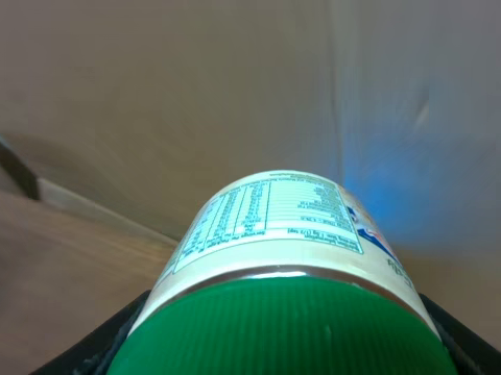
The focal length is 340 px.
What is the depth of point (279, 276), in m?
0.061
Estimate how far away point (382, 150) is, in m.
0.193
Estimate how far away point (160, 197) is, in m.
0.399
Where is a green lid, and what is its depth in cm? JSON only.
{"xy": [306, 324], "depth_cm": 5.2}
